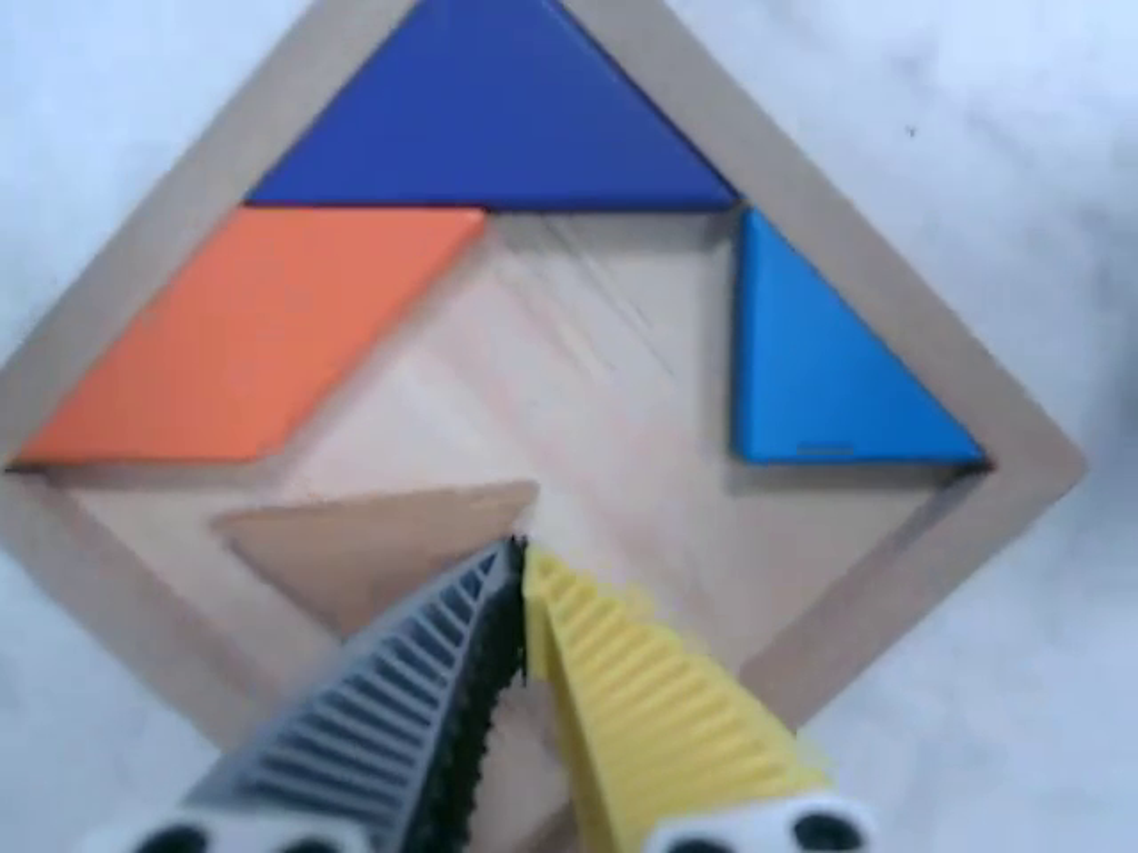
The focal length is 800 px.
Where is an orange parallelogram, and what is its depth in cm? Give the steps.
Position in the image: (249, 331)
Endpoints: (182, 272), (321, 402)
Size in pixels = sqrt((321 - 182)^2 + (402 - 272)^2) = 190 px
Actual size ≈ 2.7 cm
Depth = focal length * actual size / size in pixels = 800 * 2.7 / 190 = 11.4 cm
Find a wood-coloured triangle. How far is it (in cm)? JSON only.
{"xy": [336, 541], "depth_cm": 12.8}
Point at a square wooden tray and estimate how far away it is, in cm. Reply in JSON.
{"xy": [1016, 464], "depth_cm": 11.7}
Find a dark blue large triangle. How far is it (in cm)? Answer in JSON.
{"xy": [489, 116], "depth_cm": 11.3}
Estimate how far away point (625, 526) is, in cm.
12.8
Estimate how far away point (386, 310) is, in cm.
11.8
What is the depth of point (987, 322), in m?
0.124
